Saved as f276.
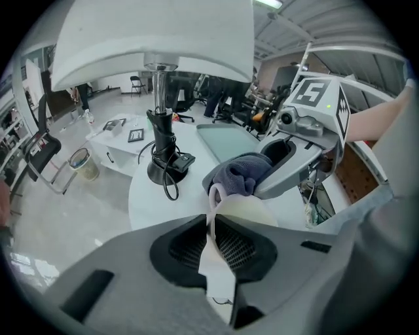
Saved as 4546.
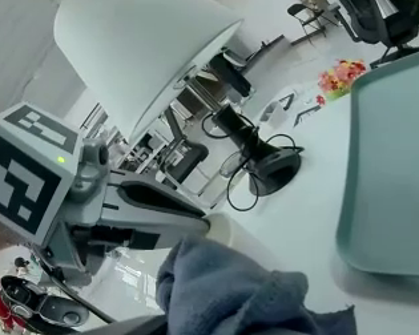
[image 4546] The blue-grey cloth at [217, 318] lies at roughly 68 millimeters from the camera.
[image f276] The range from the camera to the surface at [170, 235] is 57 millimeters.
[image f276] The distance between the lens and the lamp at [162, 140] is 156 millimeters.
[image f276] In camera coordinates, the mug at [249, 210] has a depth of 118 millimeters.
